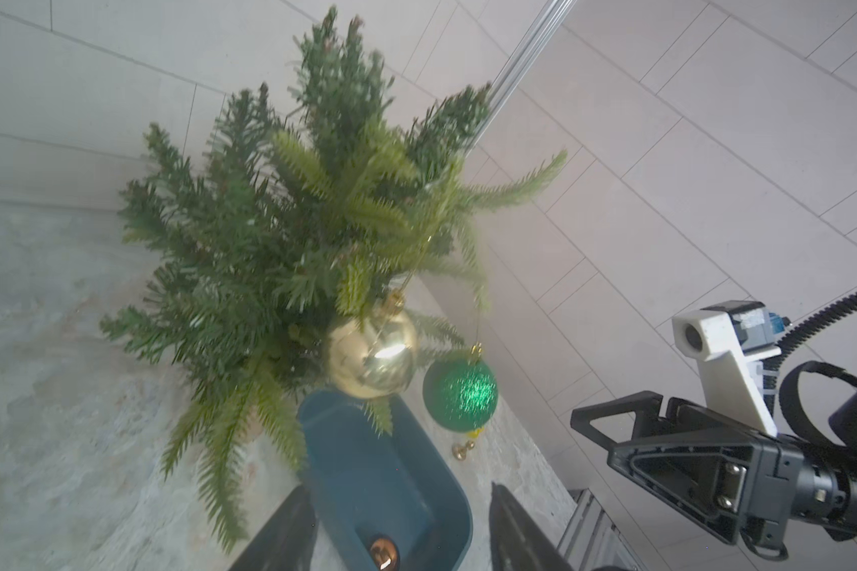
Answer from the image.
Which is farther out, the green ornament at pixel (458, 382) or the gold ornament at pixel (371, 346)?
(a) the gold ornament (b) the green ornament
(b)
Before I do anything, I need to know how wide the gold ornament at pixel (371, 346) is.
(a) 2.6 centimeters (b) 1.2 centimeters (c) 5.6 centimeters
(c)
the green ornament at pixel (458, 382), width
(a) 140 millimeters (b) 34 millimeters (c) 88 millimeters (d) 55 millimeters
(d)
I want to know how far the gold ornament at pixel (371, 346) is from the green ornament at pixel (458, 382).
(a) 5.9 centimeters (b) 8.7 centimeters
(b)
